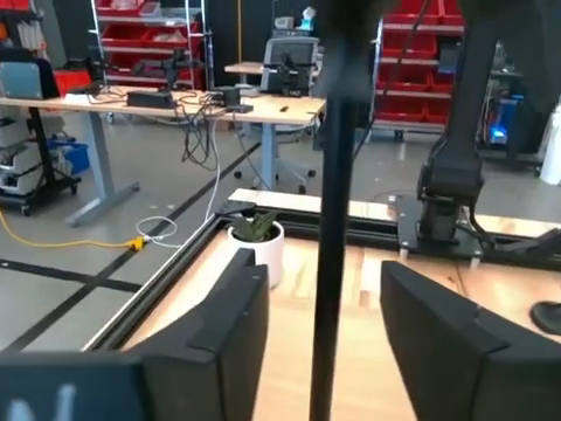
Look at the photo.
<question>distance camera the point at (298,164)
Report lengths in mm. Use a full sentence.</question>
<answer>The point at (298,164) is at a depth of 3459mm.</answer>
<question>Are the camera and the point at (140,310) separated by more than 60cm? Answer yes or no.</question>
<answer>no</answer>
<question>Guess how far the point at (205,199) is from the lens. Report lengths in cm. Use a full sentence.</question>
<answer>The estimated depth of the point at (205,199) from the camera is 289.3cm.</answer>
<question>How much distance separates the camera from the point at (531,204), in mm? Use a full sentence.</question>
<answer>From the lens, the point at (531,204) is about 2887mm away.</answer>
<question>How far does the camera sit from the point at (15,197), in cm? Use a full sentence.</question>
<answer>The z-distance from the camera to the point at (15,197) is 251.3cm.</answer>
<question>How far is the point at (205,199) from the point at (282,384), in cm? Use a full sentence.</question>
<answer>Taking depth into account, the point at (205,199) and the point at (282,384) are 275.6cm apart.</answer>
